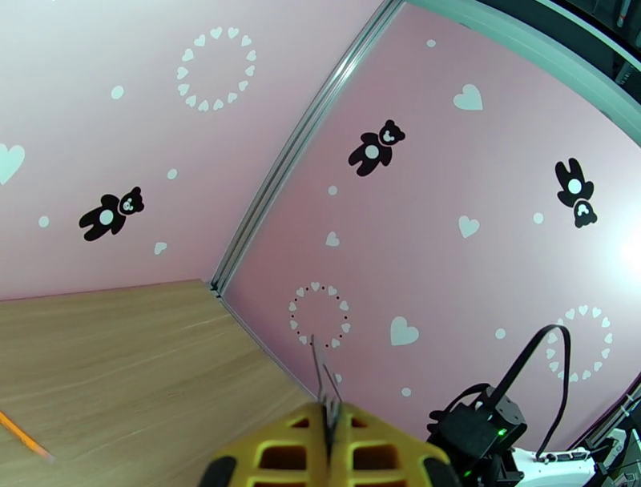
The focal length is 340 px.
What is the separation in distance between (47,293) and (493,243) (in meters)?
0.929

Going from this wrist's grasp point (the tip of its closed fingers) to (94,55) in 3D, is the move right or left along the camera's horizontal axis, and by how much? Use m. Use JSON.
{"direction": "left", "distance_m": 0.352}

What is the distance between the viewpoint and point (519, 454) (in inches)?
12.10

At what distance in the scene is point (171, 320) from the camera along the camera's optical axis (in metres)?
0.675

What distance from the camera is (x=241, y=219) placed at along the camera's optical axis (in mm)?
875

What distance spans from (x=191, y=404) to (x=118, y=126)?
0.505 metres

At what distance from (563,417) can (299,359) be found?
0.691 m

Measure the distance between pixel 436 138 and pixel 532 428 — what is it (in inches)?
27.91

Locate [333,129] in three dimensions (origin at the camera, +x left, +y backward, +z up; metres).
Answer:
(-0.013, -0.799, 0.304)

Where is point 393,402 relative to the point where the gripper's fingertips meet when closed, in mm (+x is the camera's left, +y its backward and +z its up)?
(-150, -636, -308)

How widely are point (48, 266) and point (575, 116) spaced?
44.76 inches

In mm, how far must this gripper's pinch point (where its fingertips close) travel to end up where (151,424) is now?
505

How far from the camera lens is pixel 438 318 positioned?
687 mm

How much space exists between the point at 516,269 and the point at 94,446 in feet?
2.716

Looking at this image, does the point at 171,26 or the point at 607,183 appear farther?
the point at 607,183

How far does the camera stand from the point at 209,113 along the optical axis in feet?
1.936

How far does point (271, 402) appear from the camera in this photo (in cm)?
64.7

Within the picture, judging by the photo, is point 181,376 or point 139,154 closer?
point 139,154

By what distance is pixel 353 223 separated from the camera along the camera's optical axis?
0.775 metres

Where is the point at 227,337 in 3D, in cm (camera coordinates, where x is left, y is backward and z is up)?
(23.8, -74.6, -20.2)

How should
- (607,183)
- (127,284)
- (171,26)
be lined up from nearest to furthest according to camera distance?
(171,26), (607,183), (127,284)

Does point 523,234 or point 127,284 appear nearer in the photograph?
point 523,234

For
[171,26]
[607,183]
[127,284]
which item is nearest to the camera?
[171,26]

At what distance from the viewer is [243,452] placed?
6.2cm

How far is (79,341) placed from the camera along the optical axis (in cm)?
46.1

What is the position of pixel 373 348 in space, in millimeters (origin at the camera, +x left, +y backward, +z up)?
(-105, -751, -224)

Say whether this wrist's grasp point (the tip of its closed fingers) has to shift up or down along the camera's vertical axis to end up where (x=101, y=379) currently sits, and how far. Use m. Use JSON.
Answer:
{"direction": "down", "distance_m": 0.169}
